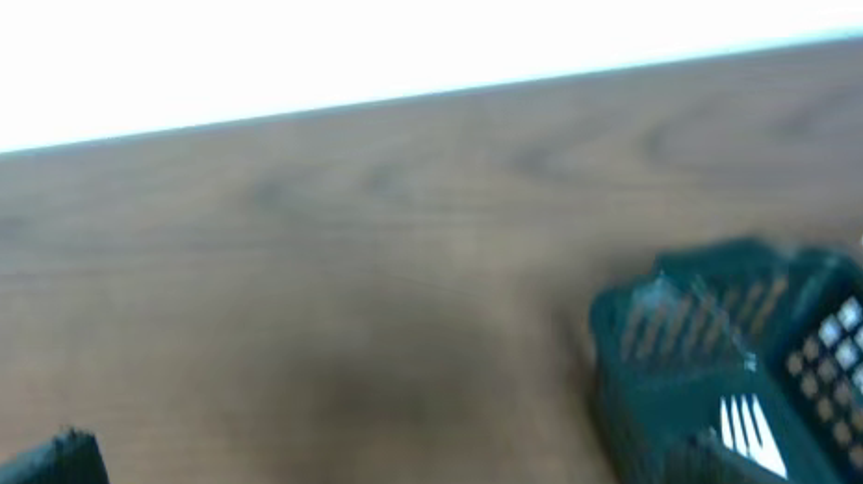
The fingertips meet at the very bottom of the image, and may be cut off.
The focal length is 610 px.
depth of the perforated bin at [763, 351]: 32.1 cm
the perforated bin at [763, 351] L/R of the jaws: Right
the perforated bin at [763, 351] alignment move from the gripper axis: 20.8 cm to the right; 11.7 cm down
